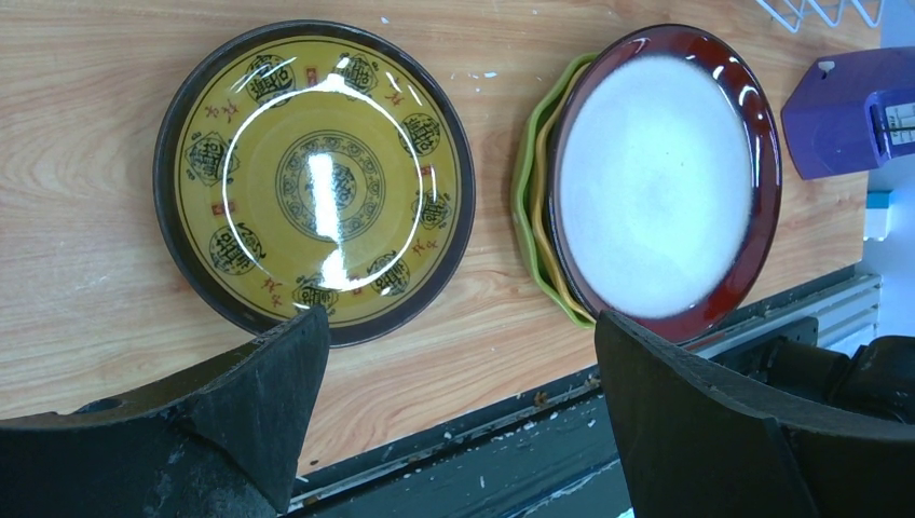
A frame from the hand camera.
[request] To slip past the maroon-rimmed pale plate at column 661, row 42 without contact, should the gripper travel along the left or right part of the frame?
[A] left
[B] right
[reply] [A]
[request] If the image were rotated by four quarter turns, would the black yellow-patterned plate at column 313, row 169 sit on the left or right?
[A] left
[B] right
[reply] [A]
